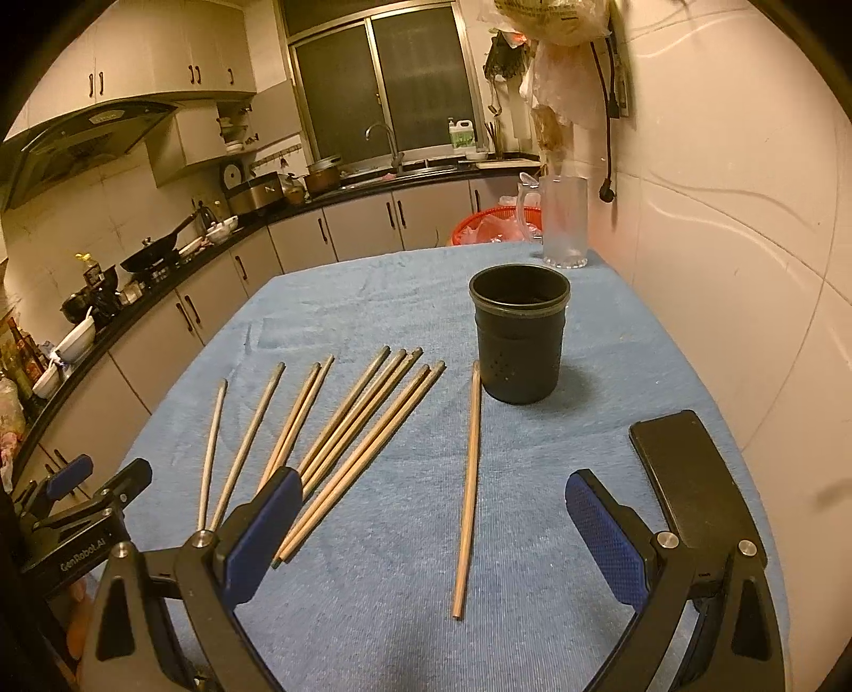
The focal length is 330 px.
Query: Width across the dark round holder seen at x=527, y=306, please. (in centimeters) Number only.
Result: 6.8
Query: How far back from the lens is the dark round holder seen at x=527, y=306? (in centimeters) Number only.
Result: 22.0
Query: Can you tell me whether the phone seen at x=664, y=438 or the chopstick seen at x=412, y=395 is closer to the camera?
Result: phone
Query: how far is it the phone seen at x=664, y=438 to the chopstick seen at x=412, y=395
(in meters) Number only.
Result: 0.230
